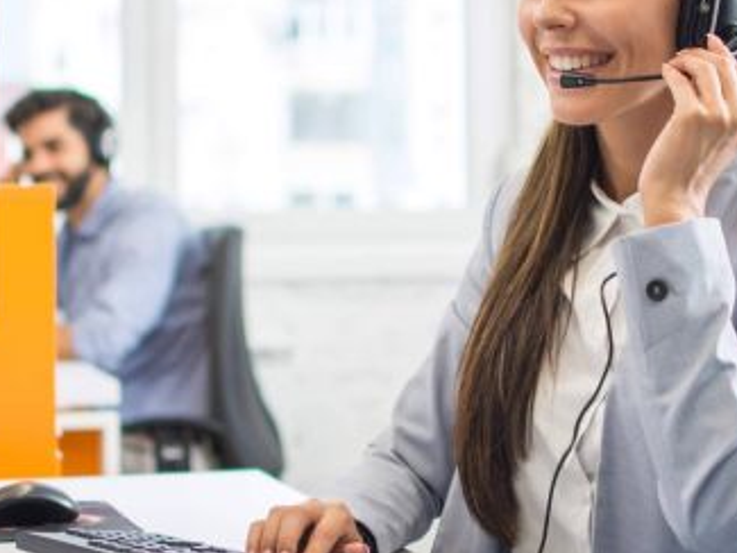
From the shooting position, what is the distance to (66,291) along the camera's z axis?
393 centimetres

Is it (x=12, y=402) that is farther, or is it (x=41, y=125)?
(x=41, y=125)

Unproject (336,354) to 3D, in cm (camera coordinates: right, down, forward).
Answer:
(-9, 22, 467)

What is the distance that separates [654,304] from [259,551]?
34 centimetres

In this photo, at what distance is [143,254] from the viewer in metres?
3.66

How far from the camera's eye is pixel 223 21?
4704mm

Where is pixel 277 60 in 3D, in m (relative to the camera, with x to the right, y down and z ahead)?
(-0.26, -0.61, 4.75)

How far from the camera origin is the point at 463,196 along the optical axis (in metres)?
4.90

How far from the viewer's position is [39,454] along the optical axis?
7.35ft

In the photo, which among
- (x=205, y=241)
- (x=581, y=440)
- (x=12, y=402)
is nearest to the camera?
(x=581, y=440)

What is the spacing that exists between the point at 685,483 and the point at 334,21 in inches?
147

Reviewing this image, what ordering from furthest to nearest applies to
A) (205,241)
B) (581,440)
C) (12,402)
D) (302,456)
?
(302,456) → (205,241) → (12,402) → (581,440)

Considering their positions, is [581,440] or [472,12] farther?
[472,12]

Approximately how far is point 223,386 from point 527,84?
1650mm

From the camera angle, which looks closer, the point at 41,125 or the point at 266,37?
the point at 41,125

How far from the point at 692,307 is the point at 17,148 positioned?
11.4 ft

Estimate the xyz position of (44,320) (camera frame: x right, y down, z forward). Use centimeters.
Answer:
(-43, 6, 224)

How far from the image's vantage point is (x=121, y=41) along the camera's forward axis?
464 centimetres

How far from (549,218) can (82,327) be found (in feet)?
7.48

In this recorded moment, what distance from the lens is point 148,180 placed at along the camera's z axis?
4.66 metres

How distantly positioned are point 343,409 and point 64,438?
5.95ft

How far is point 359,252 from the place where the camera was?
4.68m

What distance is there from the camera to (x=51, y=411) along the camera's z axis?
222 cm
